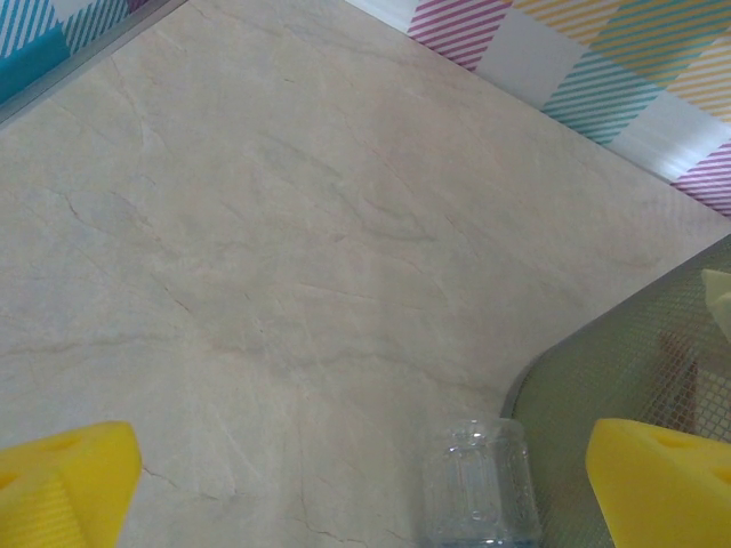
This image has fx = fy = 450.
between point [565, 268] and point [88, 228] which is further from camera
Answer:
Point [565, 268].
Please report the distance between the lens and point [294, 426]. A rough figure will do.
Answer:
About 287 millimeters.
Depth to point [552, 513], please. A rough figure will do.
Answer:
About 251 millimeters.
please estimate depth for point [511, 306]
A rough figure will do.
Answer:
About 372 millimeters.
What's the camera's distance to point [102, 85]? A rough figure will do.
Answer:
About 369 millimeters.
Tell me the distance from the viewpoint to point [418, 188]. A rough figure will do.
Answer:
About 405 millimeters.
